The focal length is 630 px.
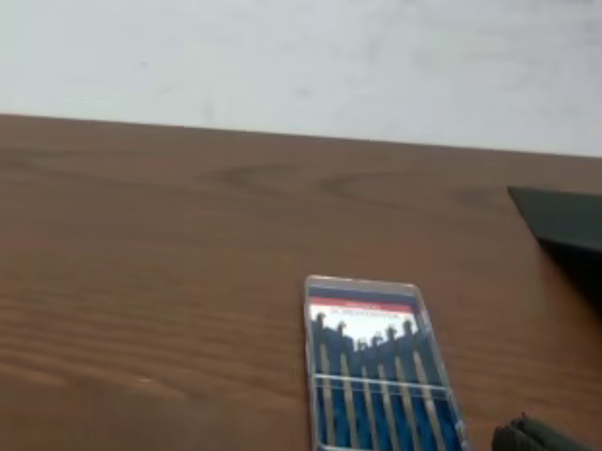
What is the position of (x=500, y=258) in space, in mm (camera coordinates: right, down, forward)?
(136, 23, 469)

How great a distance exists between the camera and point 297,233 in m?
0.466

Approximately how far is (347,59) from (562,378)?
325 mm

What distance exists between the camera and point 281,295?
40.2 centimetres

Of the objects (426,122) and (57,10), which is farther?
(426,122)

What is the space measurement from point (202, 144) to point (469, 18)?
25.3 cm

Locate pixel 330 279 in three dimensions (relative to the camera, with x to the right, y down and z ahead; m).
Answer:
(0.016, 0.034, 0.409)

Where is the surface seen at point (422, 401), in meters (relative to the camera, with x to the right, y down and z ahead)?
(0.058, 0.086, 0.321)

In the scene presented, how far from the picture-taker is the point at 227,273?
0.414 meters

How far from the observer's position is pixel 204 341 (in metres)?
0.355

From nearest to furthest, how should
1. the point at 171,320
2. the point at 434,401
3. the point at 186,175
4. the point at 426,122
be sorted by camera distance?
the point at 434,401 → the point at 171,320 → the point at 186,175 → the point at 426,122

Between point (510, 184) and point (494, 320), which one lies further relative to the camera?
point (510, 184)

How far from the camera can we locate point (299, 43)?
1.857 ft

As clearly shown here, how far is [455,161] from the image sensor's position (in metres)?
0.601

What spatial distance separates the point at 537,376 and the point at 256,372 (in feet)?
0.503

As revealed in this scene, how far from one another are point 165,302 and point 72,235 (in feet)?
0.343

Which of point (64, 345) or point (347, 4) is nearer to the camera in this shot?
point (64, 345)

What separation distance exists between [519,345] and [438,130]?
0.904 ft

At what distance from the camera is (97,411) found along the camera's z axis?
30.1 centimetres

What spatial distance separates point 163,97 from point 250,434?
0.377 m

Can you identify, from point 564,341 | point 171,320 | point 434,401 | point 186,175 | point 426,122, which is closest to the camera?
point 434,401

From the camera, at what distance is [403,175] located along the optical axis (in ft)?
1.860

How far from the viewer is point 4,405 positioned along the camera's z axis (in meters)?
0.294
